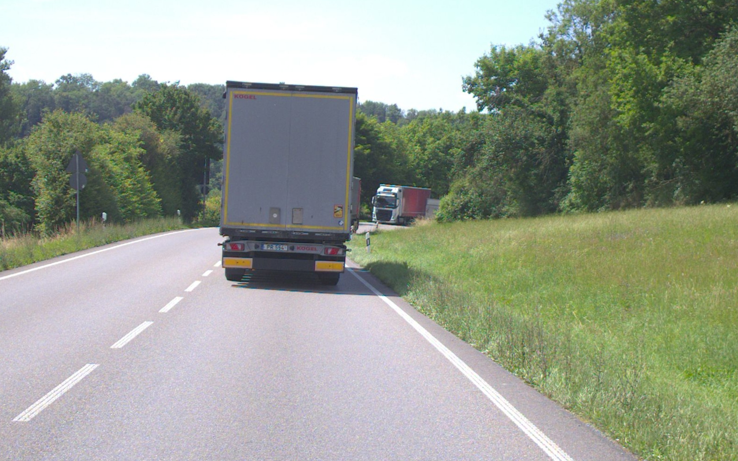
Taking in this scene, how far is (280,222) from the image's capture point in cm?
3054

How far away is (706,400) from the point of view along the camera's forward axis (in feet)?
40.3

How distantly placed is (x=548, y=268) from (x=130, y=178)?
140 feet

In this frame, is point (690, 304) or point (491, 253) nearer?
point (690, 304)

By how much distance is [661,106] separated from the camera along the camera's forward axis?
75.6 m

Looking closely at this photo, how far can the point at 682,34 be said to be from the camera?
7747 centimetres

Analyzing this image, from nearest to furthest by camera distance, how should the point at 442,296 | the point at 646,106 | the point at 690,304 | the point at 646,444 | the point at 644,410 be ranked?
the point at 646,444, the point at 644,410, the point at 690,304, the point at 442,296, the point at 646,106

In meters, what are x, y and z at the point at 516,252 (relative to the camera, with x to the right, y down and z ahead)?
(3.80, 0.57, 41.64)

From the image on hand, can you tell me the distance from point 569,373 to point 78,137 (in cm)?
5492

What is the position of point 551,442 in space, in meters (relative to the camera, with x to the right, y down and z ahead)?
(1.20, 1.39, 10.58)

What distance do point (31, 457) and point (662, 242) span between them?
26919mm

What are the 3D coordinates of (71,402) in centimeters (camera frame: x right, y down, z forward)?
(-225, 129, 1208)

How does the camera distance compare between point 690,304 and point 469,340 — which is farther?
point 690,304

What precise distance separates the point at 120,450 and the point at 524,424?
3.01 metres

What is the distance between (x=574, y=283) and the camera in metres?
30.5

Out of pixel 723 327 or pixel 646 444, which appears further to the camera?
pixel 723 327

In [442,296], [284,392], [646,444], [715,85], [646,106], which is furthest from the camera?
[646,106]

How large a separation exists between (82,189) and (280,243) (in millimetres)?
36051

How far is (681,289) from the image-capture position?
25.5 m

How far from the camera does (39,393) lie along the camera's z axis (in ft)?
41.1

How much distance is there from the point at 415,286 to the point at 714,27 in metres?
49.3

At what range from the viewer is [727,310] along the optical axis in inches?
828

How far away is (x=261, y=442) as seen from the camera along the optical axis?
33.5 feet
